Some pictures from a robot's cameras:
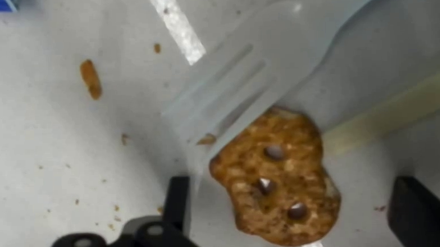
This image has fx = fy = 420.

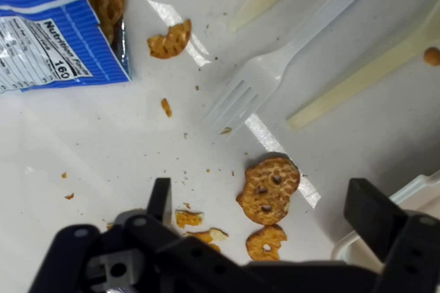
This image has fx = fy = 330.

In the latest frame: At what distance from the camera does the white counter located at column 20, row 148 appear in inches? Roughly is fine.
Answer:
about 10 in
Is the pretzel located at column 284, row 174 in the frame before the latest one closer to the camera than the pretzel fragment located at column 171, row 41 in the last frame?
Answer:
yep
